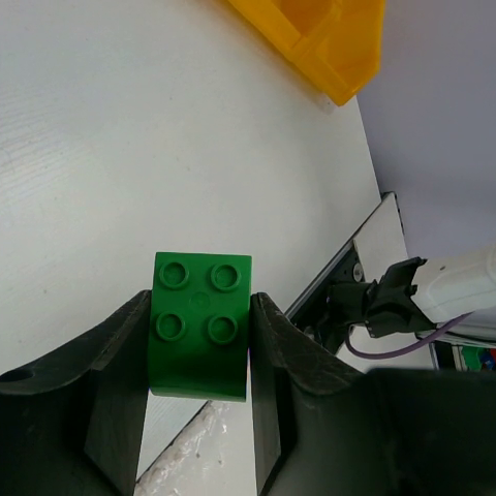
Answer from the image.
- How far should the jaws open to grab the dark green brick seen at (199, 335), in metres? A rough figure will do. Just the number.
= 0.03
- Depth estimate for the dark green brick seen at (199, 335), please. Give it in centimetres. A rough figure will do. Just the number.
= 13
